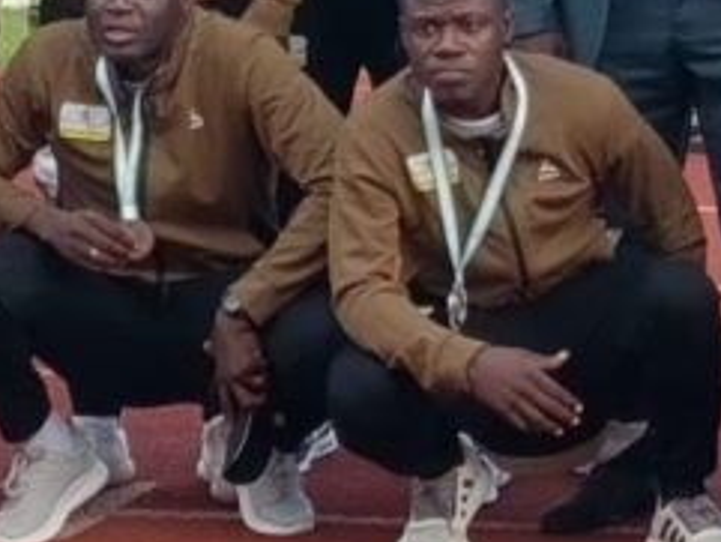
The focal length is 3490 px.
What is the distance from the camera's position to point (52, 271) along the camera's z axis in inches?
282

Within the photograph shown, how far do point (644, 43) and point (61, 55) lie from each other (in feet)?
3.96

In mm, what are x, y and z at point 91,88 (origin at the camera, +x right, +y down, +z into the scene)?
(-551, -375, 7202)

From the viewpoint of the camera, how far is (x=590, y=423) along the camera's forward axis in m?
6.98

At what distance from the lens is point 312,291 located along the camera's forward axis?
700 cm

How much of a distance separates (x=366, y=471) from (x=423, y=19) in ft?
4.81

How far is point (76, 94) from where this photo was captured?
7.22m

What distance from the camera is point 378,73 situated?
7913mm

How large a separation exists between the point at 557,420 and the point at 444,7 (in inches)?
32.4

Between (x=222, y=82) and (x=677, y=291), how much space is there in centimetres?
105

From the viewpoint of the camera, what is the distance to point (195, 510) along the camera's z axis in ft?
24.4

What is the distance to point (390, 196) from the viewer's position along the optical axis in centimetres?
682

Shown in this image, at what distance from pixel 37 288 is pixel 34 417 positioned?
0.91ft

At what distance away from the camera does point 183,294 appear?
7163 mm

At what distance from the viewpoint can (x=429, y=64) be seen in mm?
6733

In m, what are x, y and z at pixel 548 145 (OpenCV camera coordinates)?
(0.37, -0.24, 6.78)

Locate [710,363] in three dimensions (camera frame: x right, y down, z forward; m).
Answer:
(0.68, 0.18, 6.79)

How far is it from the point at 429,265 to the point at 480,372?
470 mm
